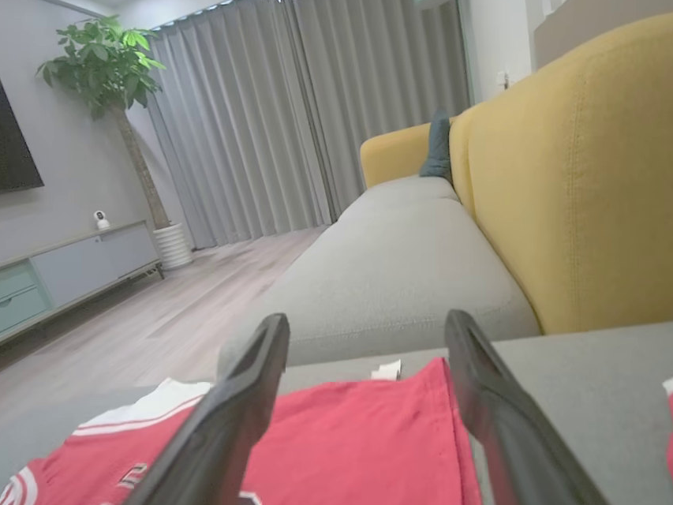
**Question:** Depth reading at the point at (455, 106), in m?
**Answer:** 3.49m

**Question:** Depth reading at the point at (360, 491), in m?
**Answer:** 0.24m

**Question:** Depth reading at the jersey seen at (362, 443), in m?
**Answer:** 0.29m

